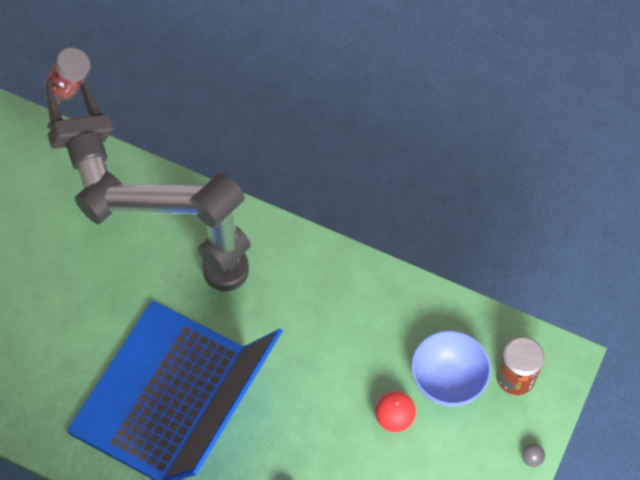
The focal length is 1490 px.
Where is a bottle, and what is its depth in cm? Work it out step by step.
Location: (68, 74)
Edge pixels: (55, 95), (80, 51)
Size in the image = sqrt((80 - 55)^2 + (95 - 51)^2) = 51 px
True size ≈ 9.7 cm
Depth = focal length * true size / size in the image = 1490 * 9.7 / 51 = 283.4 cm
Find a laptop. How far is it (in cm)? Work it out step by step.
Location: (168, 394)
Edge pixels: (124, 464), (206, 328)
Size in the image = sqrt((206 - 124)^2 + (464 - 328)^2) = 159 px
True size ≈ 29.9 cm
Depth = focal length * true size / size in the image = 1490 * 29.9 / 159 = 280.2 cm
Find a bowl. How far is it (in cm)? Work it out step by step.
Location: (451, 368)
Edge pixels: (423, 341), (478, 395)
Size in the image = sqrt((478 - 423)^2 + (395 - 341)^2) = 77 px
True size ≈ 14.1 cm
Depth = focal length * true size / size in the image = 1490 * 14.1 / 77 = 272.8 cm
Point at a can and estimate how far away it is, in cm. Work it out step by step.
Location: (520, 366)
Edge pixels: (501, 358), (538, 374)
Size in the image = sqrt((538 - 501)^2 + (374 - 358)^2) = 40 px
True size ≈ 7.1 cm
Depth = focal length * true size / size in the image = 1490 * 7.1 / 40 = 264.5 cm
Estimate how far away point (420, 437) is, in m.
2.721
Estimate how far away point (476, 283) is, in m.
3.641
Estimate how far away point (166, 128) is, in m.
3.817
